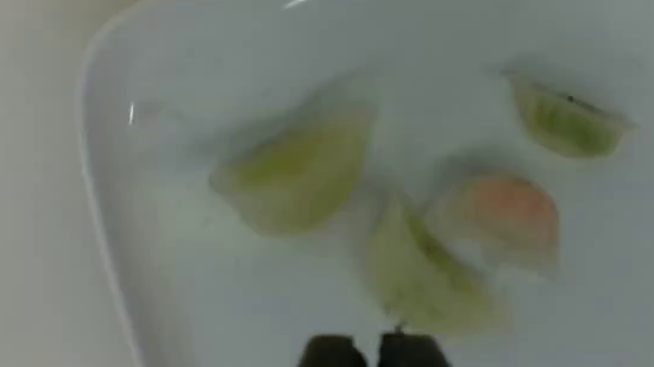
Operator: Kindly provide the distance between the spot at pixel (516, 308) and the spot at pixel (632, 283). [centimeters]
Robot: 4.6
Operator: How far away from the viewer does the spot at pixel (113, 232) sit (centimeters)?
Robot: 32.8
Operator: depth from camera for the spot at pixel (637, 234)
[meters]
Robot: 0.378
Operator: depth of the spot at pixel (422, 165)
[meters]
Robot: 0.357
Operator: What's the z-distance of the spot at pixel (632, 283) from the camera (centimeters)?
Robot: 37.4
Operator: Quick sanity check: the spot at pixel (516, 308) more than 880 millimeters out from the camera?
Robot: no
